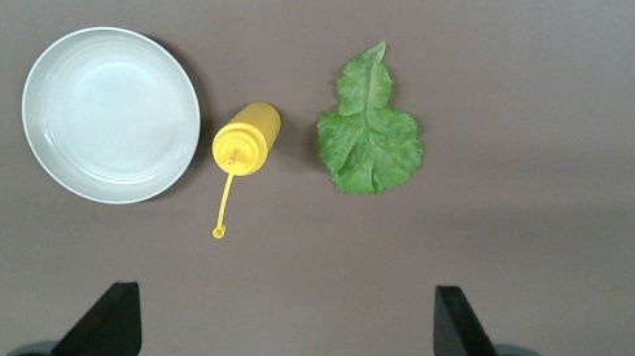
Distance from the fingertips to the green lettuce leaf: 397 mm.
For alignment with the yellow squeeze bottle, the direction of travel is left.
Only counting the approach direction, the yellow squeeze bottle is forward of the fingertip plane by 262 mm.
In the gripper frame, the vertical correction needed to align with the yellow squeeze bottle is 9 mm up.
